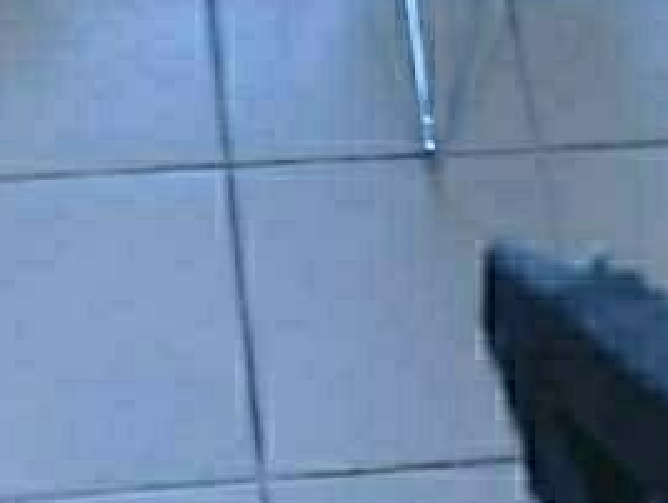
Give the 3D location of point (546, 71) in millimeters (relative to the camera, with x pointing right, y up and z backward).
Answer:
(194, 166, -1543)

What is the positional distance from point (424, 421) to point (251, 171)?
0.27 m

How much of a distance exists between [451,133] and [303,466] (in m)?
0.34

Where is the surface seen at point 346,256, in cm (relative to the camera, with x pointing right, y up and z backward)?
(1.0, -0.4, -144.1)

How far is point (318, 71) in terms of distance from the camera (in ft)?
4.93

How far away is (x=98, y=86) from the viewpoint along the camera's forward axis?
145.3cm

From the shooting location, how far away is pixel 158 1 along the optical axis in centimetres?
149.3

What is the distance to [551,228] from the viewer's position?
148.1 centimetres

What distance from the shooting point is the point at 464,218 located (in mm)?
1473

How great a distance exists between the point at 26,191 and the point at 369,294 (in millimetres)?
306

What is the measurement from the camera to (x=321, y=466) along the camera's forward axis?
1.36 meters

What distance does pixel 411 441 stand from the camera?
138.2cm

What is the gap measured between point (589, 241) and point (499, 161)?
107 mm

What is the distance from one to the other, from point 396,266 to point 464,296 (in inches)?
2.49

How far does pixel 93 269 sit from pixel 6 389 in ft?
0.42

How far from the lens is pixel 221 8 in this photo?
4.926 ft

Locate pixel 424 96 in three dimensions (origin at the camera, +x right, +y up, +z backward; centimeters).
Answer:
(8.1, 14.1, -151.3)

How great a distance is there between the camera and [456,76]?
1528 millimetres
